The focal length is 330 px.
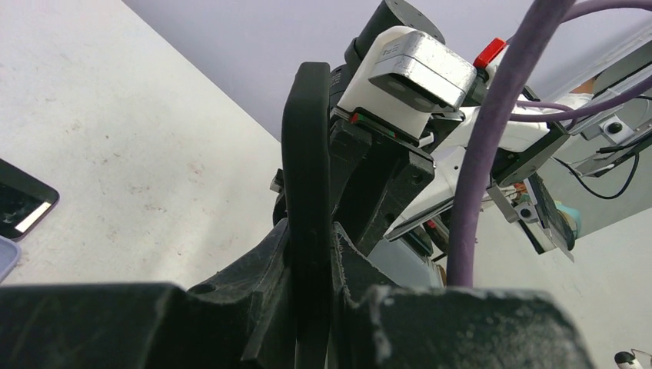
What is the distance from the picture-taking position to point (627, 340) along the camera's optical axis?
1.887 meters

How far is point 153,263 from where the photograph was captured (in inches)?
15.55

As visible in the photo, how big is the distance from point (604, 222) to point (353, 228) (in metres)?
2.809

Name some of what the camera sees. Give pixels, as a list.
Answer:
- phone case (6,257)

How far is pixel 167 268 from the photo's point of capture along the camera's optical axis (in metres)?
0.404

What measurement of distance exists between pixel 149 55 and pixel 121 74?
0.097 metres

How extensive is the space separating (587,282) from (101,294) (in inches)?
109.36

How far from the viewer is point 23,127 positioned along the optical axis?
0.369 metres

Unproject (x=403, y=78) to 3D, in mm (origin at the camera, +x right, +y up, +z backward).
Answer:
(40, 55, -166)

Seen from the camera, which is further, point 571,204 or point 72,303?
point 571,204

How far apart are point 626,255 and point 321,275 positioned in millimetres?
2783

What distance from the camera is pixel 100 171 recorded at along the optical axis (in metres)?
0.409

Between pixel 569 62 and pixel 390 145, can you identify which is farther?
pixel 569 62

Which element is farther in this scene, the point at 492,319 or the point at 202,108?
the point at 202,108

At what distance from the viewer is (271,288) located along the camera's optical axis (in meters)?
0.077

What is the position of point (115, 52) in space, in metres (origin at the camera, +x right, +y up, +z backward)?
(-0.343, 0.224, -0.541)

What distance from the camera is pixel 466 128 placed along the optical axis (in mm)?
364

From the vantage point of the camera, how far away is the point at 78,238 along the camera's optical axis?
34.8 cm
